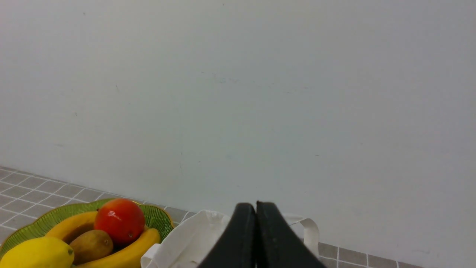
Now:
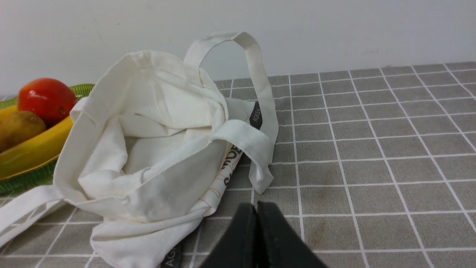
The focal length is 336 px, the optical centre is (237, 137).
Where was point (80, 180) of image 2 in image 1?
out of view
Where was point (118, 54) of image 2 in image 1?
[189, 185]
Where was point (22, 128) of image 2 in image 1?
[95, 249]
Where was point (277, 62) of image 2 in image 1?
[329, 233]
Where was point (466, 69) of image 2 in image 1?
out of view
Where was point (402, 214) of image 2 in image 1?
out of view
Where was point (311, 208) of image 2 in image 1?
out of view
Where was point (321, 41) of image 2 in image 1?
[375, 228]
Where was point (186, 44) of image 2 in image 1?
[250, 194]
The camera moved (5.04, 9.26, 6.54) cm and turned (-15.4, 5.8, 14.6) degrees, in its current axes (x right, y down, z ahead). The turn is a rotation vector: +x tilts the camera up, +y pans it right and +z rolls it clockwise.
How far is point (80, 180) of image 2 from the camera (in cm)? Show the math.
Same point in image 1: out of view, so can't triangulate
Estimated depth ≈ 33.8 cm
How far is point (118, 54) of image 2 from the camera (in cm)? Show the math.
Same point in image 1: (189, 185)
Lens distortion: small
Without the rotation = (189, 185) rotated by (15.4, -5.8, -14.6) degrees = (157, 110)
Parallax in y = 110 − 54 = 56 px
Pixels from centre = 110 − 137 = -27 px
Depth = (focal length × move down − pixels from centre × move ahead) ÷ parallax = (336 × 9.26 − (-27) × 6.54) ÷ 56 = (3111.36 − (-176.58)) ÷ 56 = 3287.94 ÷ 56 = 58.7 cm
